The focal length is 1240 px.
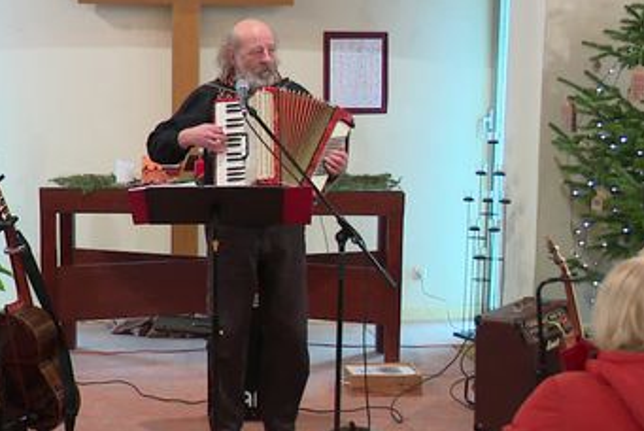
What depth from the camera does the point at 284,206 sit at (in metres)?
3.93

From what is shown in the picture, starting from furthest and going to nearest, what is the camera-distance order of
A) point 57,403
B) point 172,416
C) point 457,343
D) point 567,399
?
1. point 457,343
2. point 172,416
3. point 57,403
4. point 567,399

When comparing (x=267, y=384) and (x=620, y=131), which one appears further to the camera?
(x=620, y=131)

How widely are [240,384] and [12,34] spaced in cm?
355

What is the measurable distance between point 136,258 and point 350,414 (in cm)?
211

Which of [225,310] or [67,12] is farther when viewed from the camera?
[67,12]

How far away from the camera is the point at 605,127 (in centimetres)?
631

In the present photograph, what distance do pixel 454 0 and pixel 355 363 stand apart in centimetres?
251

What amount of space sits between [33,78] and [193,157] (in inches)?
73.6

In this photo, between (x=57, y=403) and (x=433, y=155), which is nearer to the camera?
(x=57, y=403)

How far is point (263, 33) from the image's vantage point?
14.5 feet

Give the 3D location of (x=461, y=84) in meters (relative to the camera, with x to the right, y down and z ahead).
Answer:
(0.86, -0.81, 7.73)

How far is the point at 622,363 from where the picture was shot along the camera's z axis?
87.2 inches

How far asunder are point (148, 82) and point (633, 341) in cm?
556

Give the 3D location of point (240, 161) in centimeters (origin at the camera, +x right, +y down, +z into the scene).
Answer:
(-28, -18, 420)

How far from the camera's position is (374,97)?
765cm

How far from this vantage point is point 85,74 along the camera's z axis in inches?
294

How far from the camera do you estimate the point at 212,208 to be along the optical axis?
3.89 metres

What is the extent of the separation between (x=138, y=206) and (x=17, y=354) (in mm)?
838

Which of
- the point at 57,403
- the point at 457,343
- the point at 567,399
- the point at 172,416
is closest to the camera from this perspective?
the point at 567,399

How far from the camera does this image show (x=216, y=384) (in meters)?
4.32

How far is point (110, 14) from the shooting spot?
24.3ft

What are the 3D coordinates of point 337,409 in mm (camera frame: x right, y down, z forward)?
(51, 656, 4195)
